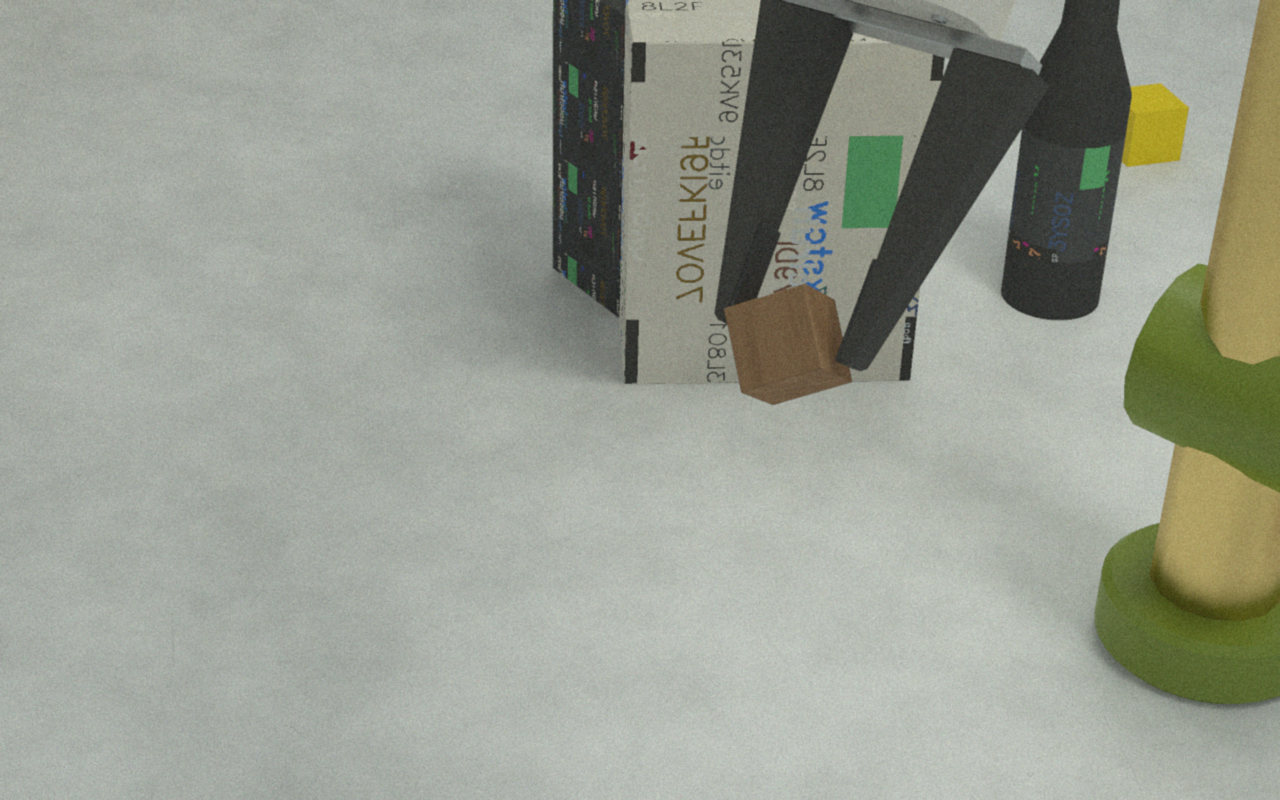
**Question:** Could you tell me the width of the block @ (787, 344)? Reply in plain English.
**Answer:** Approximately 3.5 cm.

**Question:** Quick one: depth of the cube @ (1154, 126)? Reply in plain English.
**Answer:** I'd estimate 146.8 cm.

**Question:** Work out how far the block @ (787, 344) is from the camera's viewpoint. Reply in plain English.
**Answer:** Somewhere near 66.2 cm.

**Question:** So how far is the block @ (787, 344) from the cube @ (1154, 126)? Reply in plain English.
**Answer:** That's roughly 87.7 cm.

